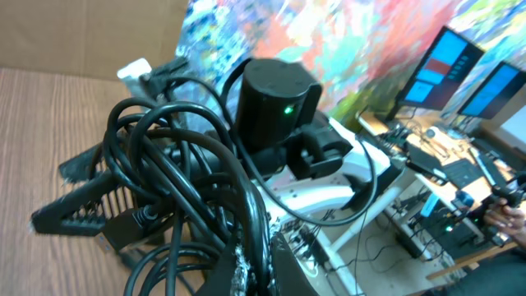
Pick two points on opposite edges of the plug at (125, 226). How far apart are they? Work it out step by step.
Actual size ≈ 2.1 cm
Edge pixels: (118, 215), (134, 241)
Size in pixels = √((134 - 118)² + (241 - 215)²) = 31 px
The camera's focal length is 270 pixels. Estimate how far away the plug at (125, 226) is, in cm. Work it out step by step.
Distance from the camera = focal length · actual size / size in pixels = 270 · 2.1 / 31 = 18.3 cm
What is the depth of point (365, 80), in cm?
124.6
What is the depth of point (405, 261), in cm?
195.7
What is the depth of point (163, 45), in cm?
72.2
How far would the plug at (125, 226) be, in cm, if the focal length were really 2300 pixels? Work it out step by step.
Distance from the camera = focal length · actual size / size in pixels = 2300 · 2.1 / 31 = 155.8 cm
